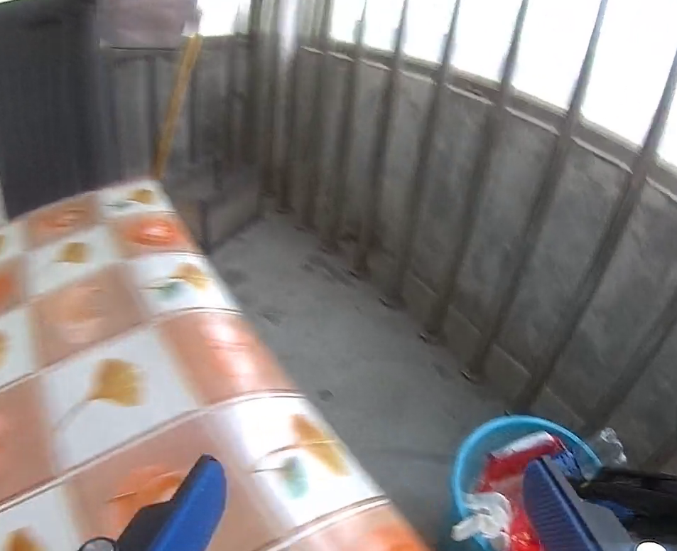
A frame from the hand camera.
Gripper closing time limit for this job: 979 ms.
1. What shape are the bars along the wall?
They are long, thin and straight.
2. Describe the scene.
A surface with a checked, flower-patterned covering fills the left side, beside a bare grey floor. A grey wall with a row of metal bars runs along the right, with bright light above it. A container of wrappers sits at the lower right, and the gripper's fingers show at the bottom edge.
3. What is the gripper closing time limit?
The gripper closing time limit is 979 ms.
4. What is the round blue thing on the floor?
It is an open bin or bucket with rubbish such as wrappers in it.
5. I'm wondering how far point <374, 45> is from the orange flower-pattern cloth at <36, 383>. (Unit: centimetres)
99.6 cm
6. How far is point <374, 45> from where the picture was taken in centimetres?
96.0 cm
